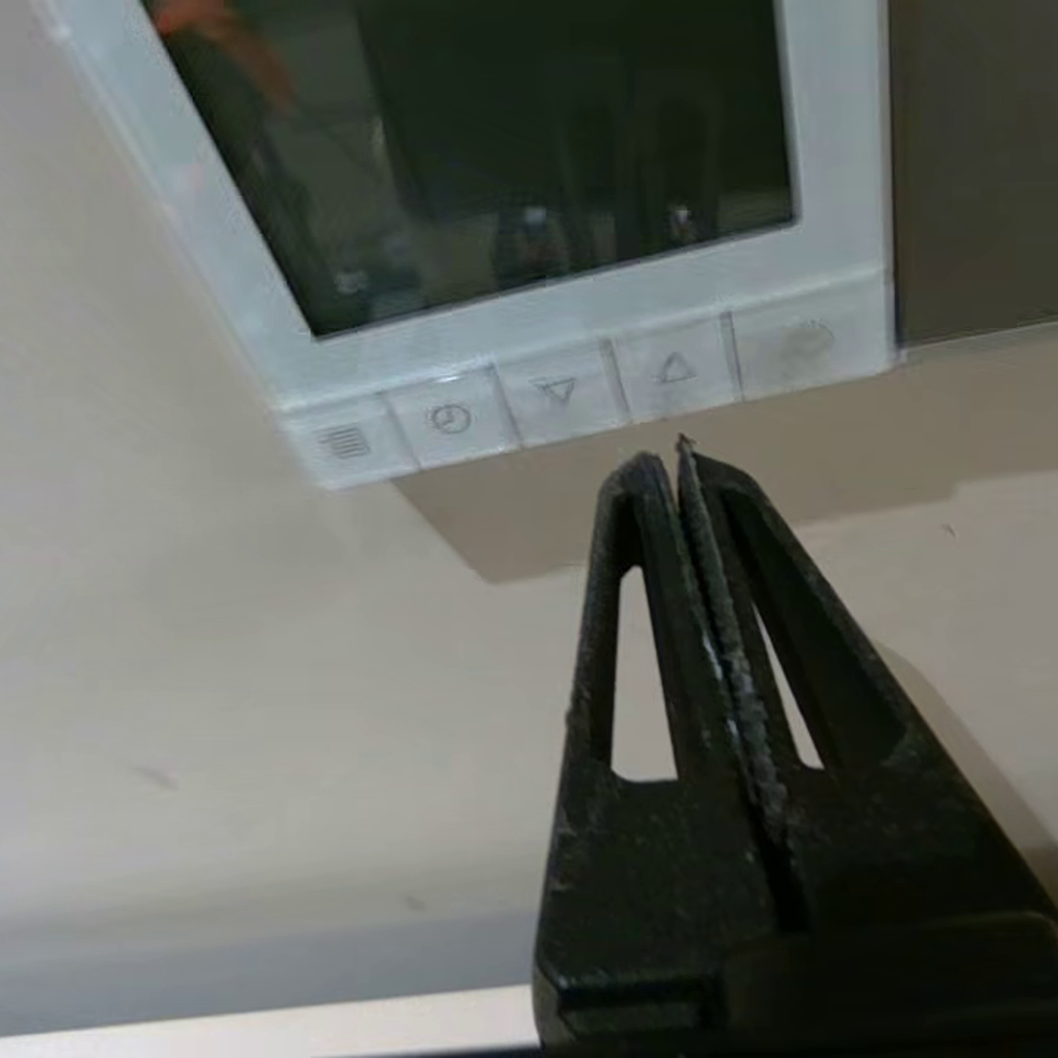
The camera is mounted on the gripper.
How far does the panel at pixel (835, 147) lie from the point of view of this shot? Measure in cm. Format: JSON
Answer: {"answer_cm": 10.6}
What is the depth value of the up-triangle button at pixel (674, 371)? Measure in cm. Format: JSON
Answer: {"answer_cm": 12.6}
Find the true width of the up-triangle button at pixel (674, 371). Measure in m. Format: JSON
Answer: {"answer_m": 0.015}
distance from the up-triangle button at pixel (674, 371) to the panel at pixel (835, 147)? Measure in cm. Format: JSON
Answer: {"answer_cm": 3.4}
